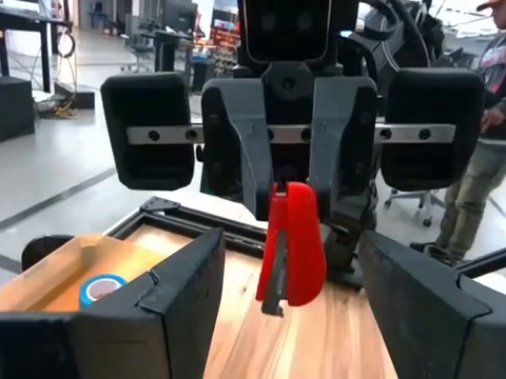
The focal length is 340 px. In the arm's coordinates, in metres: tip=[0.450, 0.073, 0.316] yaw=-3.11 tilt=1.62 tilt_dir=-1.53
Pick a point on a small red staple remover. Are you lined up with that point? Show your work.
Small red staple remover: pixel (291, 279)
Where the gripper would land if lowered straight down: (296, 251)
Offset right in the image ~ 0.000 m
Offset up in the image ~ -0.004 m
Image right, in the arm's axes = (cos(yaw), sin(yaw)) = (cos(-3.11), sin(-3.11)) = (-1.000, -0.032)
Image up, in the arm's axes = (-sin(yaw), cos(yaw)) = (0.032, -1.000)
Move = offset right * image right + offset up * image up = 0.000 * (-1.000, -0.032) + (-0.004) * (0.032, -1.000) = (0.000, 0.004) m
New position = tip + move = (0.450, 0.073) + (0.000, 0.004) = (0.450, 0.077) m
Length of the move = sqrt(0.000**2 + 0.004**2) = 0.004 m
Lined up (within 0.02 m)? 0.004 < 0.02, so yes
